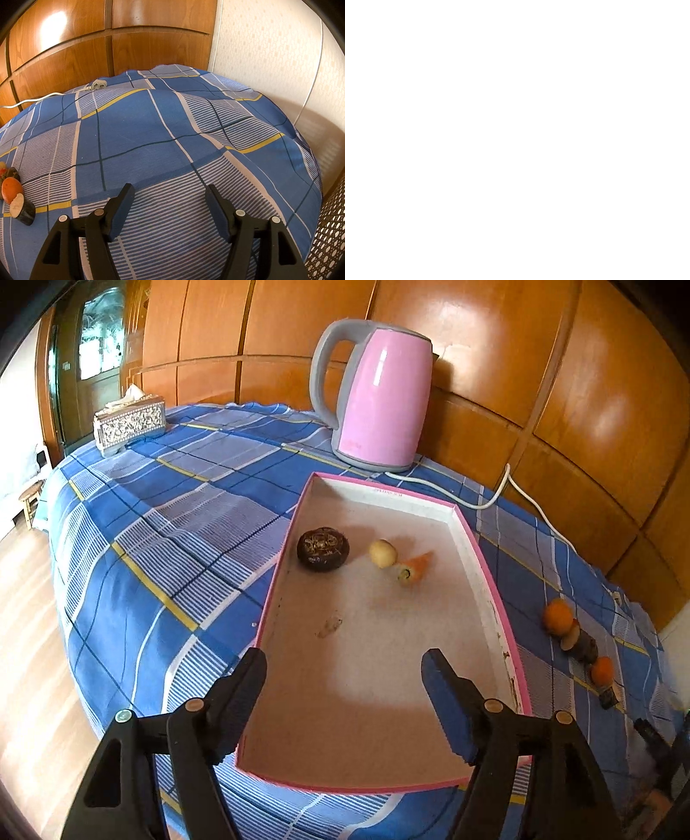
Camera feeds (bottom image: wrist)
Looking at the pink electric kettle seen at (x=379, y=397) and the dark brown round fruit seen at (x=322, y=549), the camera sits closer to the dark brown round fruit.
The pink electric kettle seen at (x=379, y=397) and the small pale yellow fruit seen at (x=382, y=552) are 0.247 m apart.
The small carrot seen at (x=414, y=567) appears at a camera distance of 0.219 m.
The small pale yellow fruit seen at (x=382, y=552) measures 0.027 m across.
